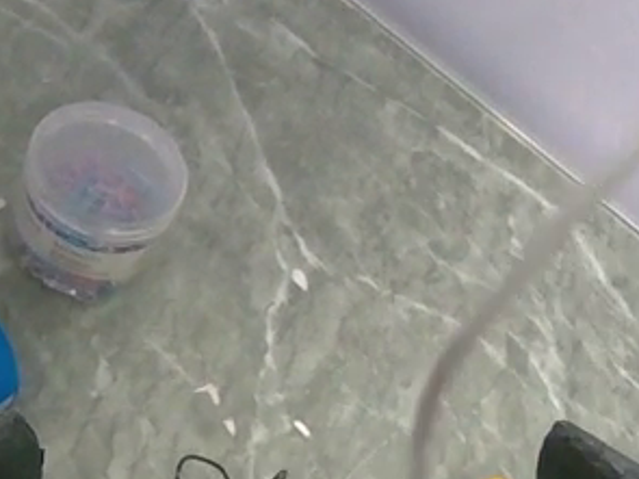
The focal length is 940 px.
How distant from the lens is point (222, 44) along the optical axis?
498 millimetres

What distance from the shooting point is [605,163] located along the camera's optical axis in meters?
0.615

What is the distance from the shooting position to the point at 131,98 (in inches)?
17.68

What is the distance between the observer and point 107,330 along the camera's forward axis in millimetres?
371

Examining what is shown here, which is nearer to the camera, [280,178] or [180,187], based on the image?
[180,187]

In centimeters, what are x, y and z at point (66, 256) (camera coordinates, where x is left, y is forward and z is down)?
(9.4, 34.8, 0.7)

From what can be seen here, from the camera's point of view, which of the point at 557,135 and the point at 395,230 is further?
the point at 557,135

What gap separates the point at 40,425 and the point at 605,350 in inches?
11.77

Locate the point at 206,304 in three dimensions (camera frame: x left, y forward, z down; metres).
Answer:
(0.048, 0.399, 0.028)

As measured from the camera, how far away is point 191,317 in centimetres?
39.2

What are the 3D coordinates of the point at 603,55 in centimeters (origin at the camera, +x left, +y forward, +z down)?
(-17.3, 58.2, -11.1)

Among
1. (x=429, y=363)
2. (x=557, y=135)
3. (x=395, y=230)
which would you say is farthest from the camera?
(x=557, y=135)

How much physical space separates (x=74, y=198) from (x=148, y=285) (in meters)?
0.068

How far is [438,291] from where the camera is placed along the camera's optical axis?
0.464 m

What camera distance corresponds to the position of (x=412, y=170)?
508 millimetres

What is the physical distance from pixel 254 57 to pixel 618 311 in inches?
9.51

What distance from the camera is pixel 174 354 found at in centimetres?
37.8

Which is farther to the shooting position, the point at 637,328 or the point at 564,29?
the point at 564,29

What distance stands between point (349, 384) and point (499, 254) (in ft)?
0.445

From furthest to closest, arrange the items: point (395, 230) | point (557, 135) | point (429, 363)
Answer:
1. point (557, 135)
2. point (395, 230)
3. point (429, 363)

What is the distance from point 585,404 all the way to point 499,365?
52 mm

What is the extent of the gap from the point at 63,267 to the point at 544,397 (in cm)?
24.0

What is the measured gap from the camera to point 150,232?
0.347 metres
